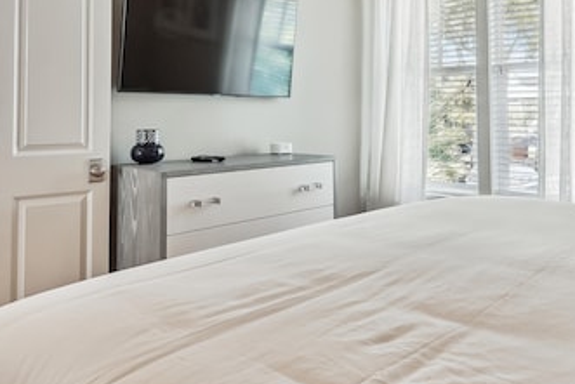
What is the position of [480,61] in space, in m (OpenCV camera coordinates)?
(1.36, -0.92, 3.37)

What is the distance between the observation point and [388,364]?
0.79m

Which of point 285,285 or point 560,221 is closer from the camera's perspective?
point 285,285

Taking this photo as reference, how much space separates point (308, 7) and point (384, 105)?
932mm

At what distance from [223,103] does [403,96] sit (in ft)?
4.37

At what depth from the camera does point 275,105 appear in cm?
369

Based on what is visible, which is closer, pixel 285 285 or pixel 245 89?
pixel 285 285

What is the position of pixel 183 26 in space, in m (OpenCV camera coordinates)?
(-0.59, -0.97, 3.07)

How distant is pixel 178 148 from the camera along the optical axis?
3.25 meters

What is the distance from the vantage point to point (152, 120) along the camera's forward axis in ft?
10.3

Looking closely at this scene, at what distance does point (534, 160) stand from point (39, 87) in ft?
9.23

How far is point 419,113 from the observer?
368 centimetres

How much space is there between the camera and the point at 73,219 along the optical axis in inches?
109

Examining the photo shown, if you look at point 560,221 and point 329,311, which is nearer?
point 329,311

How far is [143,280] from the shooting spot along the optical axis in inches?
48.7

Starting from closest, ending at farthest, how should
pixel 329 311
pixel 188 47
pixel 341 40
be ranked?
pixel 329 311 < pixel 188 47 < pixel 341 40

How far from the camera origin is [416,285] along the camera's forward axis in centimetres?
114

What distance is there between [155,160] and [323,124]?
1.45 m

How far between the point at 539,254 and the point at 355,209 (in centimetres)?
296

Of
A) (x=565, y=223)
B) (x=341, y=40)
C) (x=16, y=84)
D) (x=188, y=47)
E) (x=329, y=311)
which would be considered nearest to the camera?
(x=329, y=311)

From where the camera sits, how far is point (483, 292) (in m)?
1.06

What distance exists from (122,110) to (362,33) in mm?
2028

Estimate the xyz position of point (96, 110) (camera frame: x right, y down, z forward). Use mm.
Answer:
(-926, -422, 2766)
